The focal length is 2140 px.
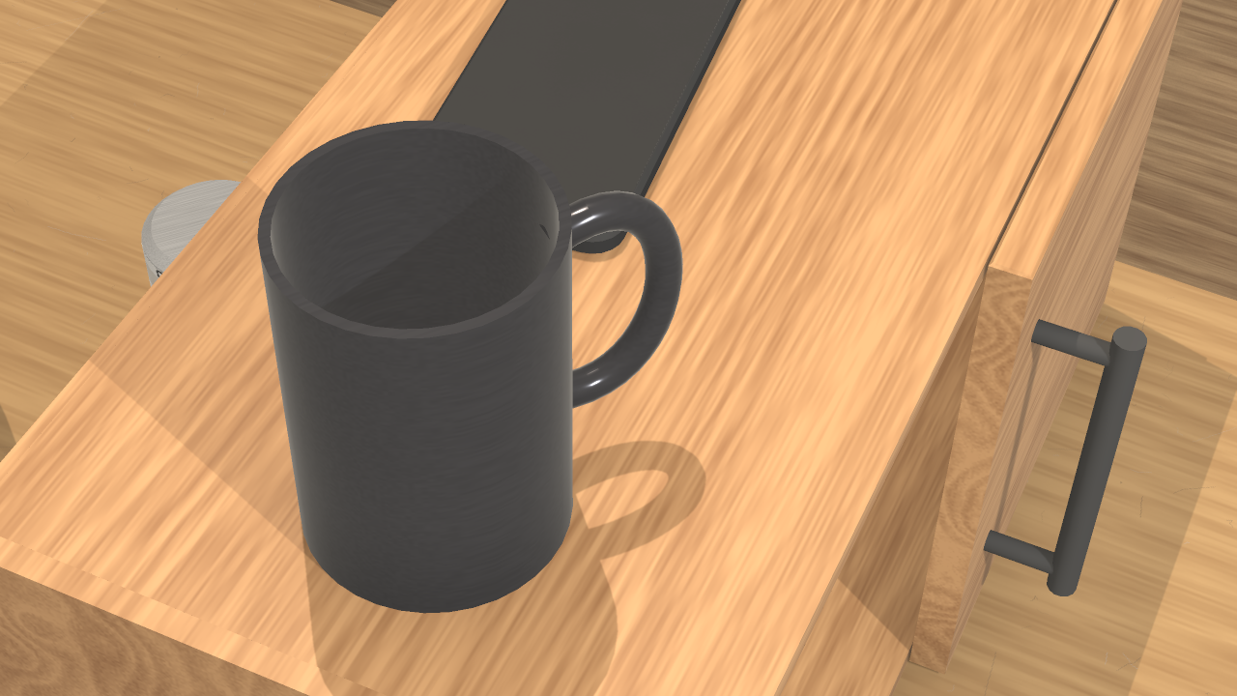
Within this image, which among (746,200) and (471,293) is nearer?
(471,293)

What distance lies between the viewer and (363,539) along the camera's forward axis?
54.0 centimetres

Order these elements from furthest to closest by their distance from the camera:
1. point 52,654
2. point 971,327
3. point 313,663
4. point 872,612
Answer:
point 971,327 > point 872,612 > point 52,654 > point 313,663

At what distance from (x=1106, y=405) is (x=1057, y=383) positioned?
14.6 centimetres

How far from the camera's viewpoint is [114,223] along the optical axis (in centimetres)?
96.2

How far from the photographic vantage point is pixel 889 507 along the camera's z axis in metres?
0.847

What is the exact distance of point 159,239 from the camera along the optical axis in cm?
76.5

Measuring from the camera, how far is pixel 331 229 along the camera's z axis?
1.773 ft

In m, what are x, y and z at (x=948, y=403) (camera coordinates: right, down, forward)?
(0.137, 0.023, 0.884)

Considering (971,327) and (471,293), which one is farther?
(971,327)

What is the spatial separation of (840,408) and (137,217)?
1.508 ft

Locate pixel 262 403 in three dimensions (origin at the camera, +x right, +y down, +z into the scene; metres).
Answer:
(-0.101, 0.016, 0.606)

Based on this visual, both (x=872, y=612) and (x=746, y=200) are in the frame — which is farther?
(x=872, y=612)

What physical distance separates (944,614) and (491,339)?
1.105ft

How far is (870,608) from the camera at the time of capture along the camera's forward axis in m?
0.813

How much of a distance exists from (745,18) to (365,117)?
0.135 m

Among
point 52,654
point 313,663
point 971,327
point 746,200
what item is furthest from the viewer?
point 971,327

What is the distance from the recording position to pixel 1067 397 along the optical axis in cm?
89.9

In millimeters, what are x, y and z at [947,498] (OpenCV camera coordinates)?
(113, 51, 731)

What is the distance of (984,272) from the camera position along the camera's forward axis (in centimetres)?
65.3

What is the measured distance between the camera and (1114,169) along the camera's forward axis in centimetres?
77.7

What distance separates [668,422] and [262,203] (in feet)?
0.500

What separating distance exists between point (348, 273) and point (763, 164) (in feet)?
0.567
